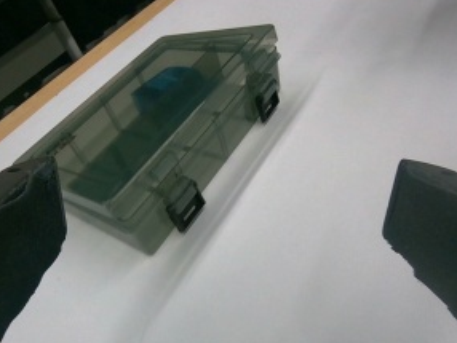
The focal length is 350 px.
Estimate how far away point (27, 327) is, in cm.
22.0
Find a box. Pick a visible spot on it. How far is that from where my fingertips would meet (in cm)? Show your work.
Where the fingertips would meet: at (215, 171), depth ~ 10.8 cm
Box: at (144, 142), depth ~ 28.5 cm
Ahead = object depth - fingertip depth = 28.5 - 10.8 = 17.7 cm
Right of the fingertips ~ -5.0 cm
Down from the fingertips ~ -3.2 cm
Straight-line distance = sqrt(ahead**2 + right**2 + down**2) = sqrt(17.7**2 + (-5.0)**2 + (-3.2)**2) = 18.7 cm
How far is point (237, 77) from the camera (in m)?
0.251
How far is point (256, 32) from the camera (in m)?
0.281
